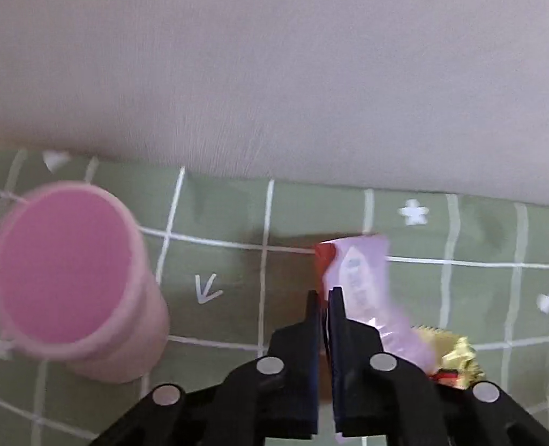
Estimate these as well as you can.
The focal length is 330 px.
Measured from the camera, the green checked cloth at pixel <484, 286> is 147 millimetres away.
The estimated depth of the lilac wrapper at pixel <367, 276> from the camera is 130 millimetres.
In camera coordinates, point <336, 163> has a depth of 146 millimetres.
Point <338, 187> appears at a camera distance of 154 millimetres.
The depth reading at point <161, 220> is 145 millimetres.
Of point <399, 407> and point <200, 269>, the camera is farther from point <200, 269>.
